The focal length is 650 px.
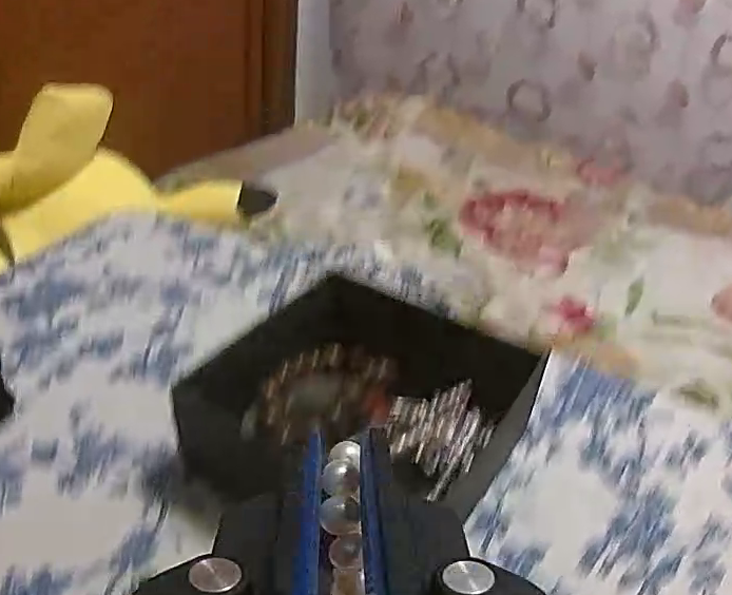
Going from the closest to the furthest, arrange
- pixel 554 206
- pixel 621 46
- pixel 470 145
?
1. pixel 554 206
2. pixel 470 145
3. pixel 621 46

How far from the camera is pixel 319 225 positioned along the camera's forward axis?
105.4cm

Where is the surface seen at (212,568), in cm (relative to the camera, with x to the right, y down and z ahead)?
(-2.0, 3.6, 7.9)

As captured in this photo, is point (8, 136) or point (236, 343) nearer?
point (236, 343)

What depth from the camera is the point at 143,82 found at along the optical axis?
1.112 metres

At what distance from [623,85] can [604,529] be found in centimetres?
191.4

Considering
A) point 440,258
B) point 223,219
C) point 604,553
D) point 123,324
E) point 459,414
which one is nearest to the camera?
point 604,553

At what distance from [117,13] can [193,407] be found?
38.25 inches

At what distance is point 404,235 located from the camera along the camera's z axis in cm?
108.0

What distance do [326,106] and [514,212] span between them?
142.4 cm

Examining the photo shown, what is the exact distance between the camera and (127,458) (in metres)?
0.307

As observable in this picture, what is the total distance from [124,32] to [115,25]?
28 mm

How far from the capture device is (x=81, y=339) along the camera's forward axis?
383mm

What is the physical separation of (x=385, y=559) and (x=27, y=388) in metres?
0.324

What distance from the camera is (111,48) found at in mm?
1006

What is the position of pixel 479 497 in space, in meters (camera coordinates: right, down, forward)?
(0.053, 0.093, 0.291)

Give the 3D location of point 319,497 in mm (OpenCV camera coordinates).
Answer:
(-8, 33, 103)

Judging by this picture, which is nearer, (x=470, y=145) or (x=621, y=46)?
(x=470, y=145)

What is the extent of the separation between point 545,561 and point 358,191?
96.4cm

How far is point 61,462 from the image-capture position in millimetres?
299

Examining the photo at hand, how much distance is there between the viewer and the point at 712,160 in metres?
1.841

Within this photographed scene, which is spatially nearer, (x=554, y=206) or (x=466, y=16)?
(x=554, y=206)

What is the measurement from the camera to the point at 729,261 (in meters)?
1.103
